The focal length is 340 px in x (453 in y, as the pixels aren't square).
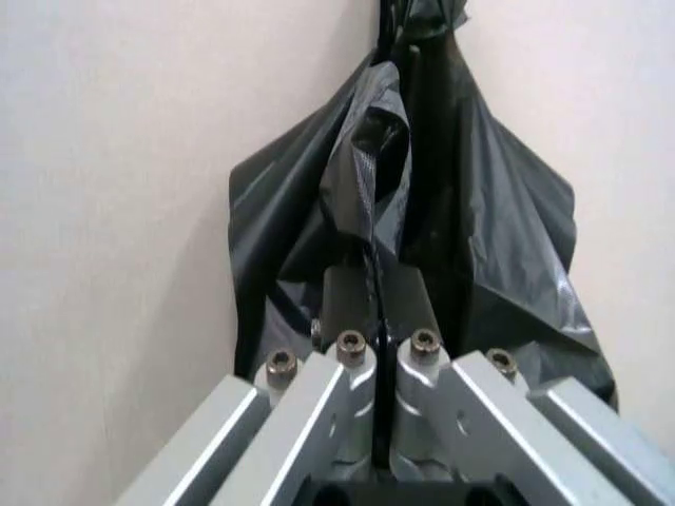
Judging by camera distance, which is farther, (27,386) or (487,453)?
(27,386)

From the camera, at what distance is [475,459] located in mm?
74

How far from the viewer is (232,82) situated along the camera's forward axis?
8.57 inches

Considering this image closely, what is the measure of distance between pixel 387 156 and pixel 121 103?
0.533ft

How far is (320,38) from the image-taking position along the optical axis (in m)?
0.230

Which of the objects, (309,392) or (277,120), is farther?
(277,120)

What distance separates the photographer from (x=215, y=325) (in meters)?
0.255

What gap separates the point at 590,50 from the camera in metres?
0.322

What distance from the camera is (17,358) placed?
21.0 centimetres

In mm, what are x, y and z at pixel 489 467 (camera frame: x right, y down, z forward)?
(32, 33, 71)

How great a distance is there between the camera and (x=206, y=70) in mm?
210

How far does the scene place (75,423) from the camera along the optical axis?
0.233 meters

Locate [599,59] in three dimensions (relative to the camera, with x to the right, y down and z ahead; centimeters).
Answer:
(25.5, -14.3, 32.9)

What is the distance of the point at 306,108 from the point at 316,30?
0.126 feet

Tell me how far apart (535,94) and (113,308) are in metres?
0.366

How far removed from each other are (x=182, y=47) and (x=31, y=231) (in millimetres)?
119

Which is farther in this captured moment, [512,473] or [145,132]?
[145,132]

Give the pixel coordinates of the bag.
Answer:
(485, 222)
